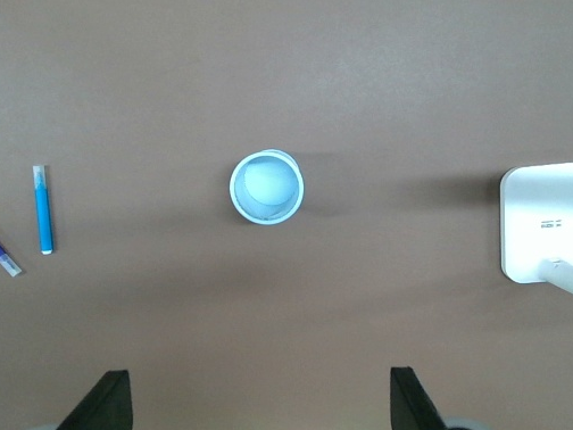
Along the camera's viewing axis, the surface at (224, 2) is 23in out.
Along the camera's viewing axis, the blue cup at (266, 185) is 25in out.
Along the camera's viewing axis, the surface at (399, 353) is 27in out.
Along the camera's viewing axis, the surface at (550, 344) is 26in out.
